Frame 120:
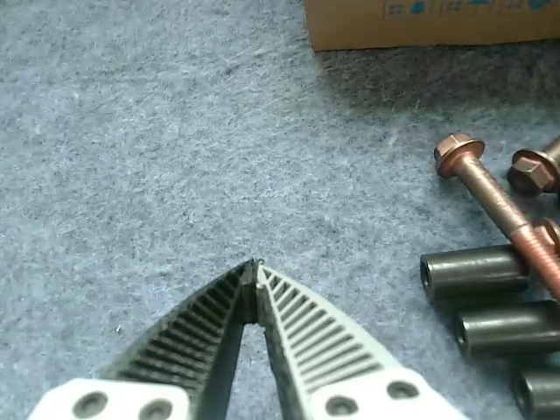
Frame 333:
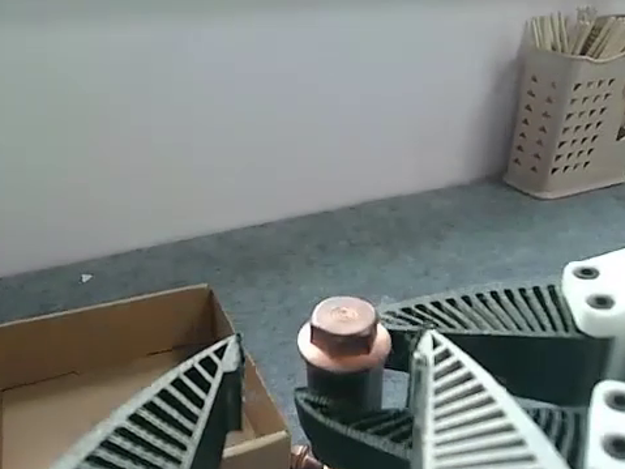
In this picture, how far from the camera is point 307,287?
57.5 centimetres

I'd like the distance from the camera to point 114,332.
44.8 centimetres

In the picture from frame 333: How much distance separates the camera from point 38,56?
50.0 centimetres

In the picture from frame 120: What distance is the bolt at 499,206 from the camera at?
14.4 centimetres

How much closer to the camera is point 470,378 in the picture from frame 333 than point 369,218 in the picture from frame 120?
6.3 centimetres

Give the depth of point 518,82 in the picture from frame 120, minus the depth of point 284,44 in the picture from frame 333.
-43.1 centimetres

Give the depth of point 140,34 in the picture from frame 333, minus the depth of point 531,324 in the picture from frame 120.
39.5 centimetres

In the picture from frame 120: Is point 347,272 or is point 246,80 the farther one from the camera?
point 246,80

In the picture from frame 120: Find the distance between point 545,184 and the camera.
14.7 centimetres

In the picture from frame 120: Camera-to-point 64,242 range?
19.5 centimetres

